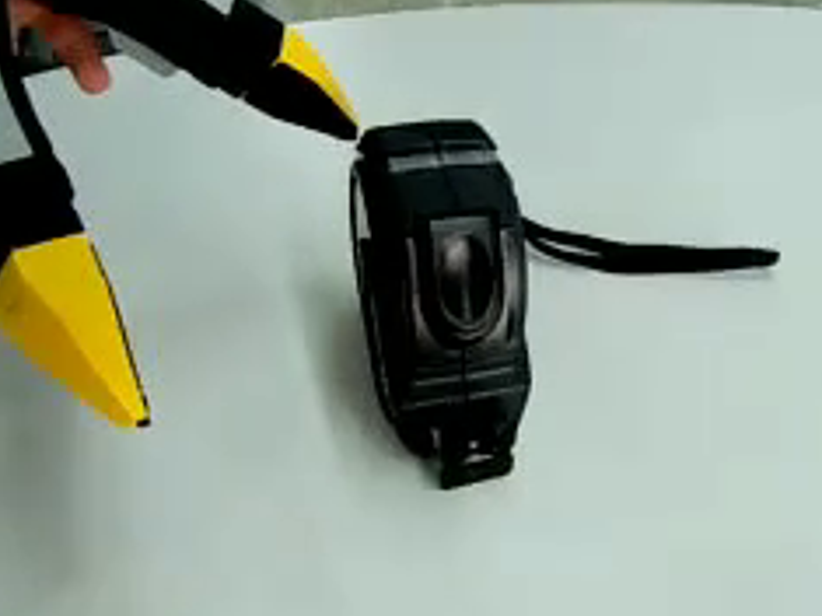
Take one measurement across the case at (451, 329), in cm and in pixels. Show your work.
Physical size ~ 10.9 cm
Edges: (426, 124), (470, 481)
Apparent size = sqrt((470 - 426)**2 + (481 - 124)**2) = 360 px
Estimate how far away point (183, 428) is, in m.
0.236
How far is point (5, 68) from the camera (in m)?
0.149
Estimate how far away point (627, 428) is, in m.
0.244
